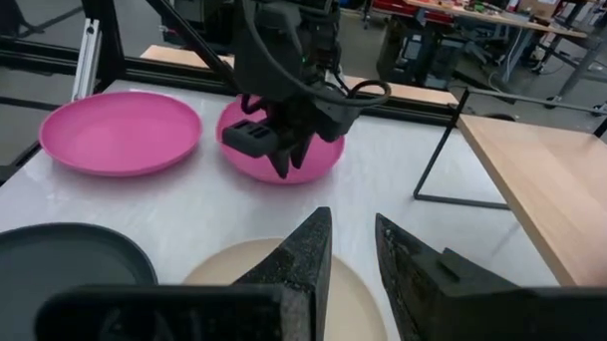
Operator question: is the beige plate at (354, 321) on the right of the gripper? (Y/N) Y
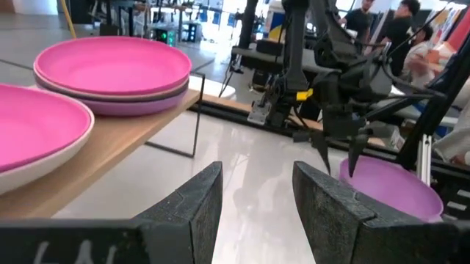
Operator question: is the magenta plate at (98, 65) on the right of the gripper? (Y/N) N
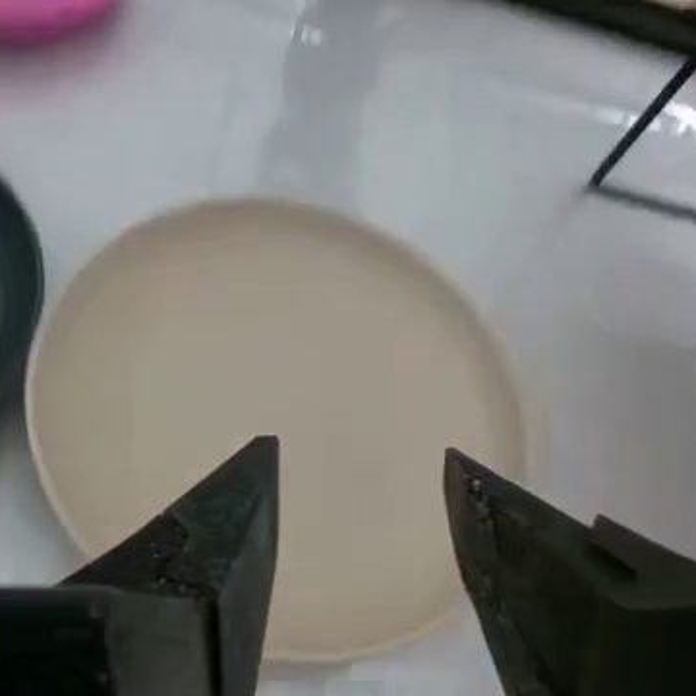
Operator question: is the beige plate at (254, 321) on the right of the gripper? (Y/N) N
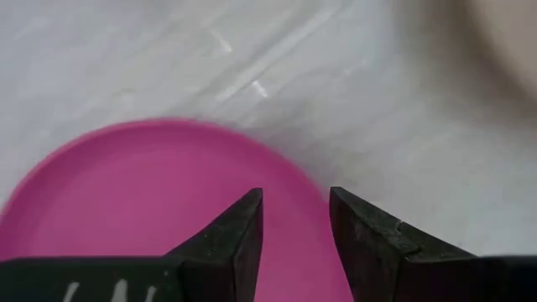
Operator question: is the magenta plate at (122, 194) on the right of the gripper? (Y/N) N
